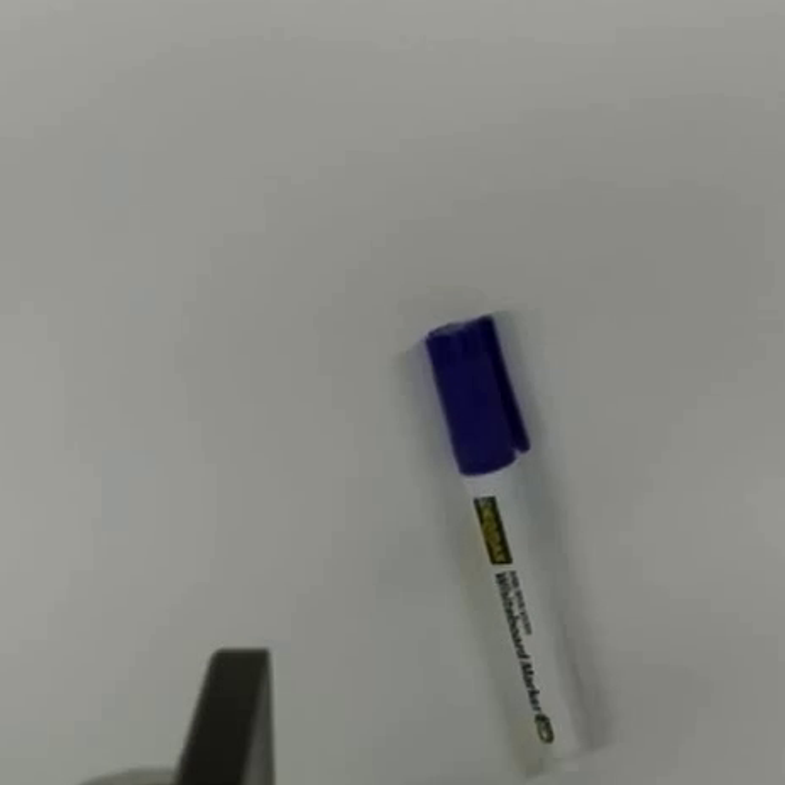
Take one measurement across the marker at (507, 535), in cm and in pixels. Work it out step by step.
Real size ~ 12.9 cm
Edge pixels: (461, 321), (557, 766)
Size in the image = sqrt((557 - 461)**2 + (766 - 321)**2) = 455 px
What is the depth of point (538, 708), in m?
0.35
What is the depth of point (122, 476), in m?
0.33
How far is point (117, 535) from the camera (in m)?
0.34
